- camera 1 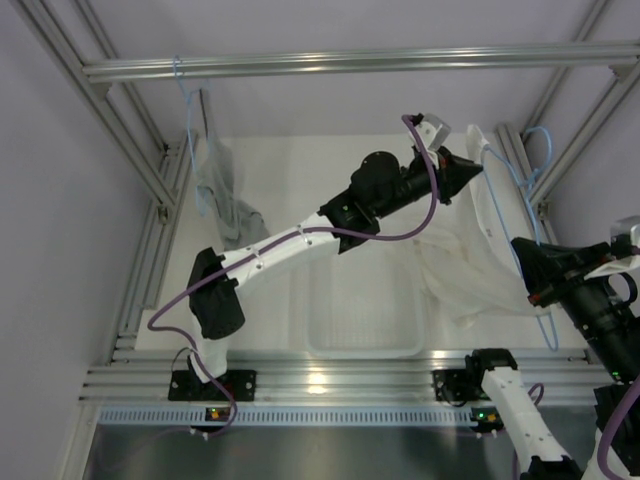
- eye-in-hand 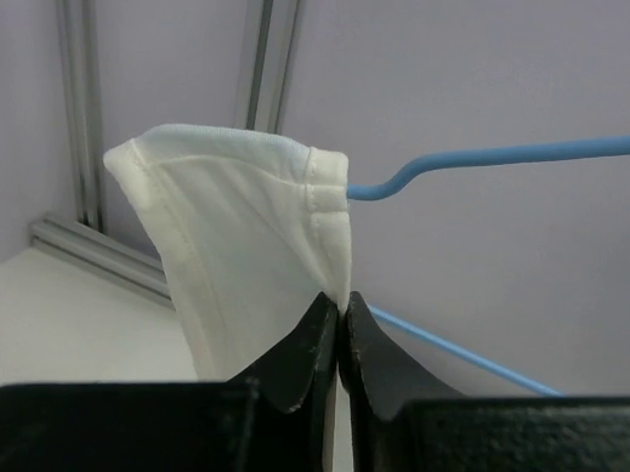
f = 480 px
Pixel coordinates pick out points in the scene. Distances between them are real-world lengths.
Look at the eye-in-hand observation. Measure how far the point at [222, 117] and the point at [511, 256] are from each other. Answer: around 378 millimeters
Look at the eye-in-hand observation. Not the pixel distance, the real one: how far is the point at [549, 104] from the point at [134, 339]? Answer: around 541 millimeters
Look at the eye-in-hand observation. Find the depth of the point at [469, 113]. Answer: around 440 millimeters
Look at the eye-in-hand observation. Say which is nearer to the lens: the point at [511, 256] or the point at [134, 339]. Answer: the point at [511, 256]
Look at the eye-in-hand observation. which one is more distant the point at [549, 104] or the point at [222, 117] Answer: the point at [222, 117]
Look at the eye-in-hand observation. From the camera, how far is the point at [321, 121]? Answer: around 504 millimeters
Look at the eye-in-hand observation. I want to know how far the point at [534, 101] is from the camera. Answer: around 411 millimeters
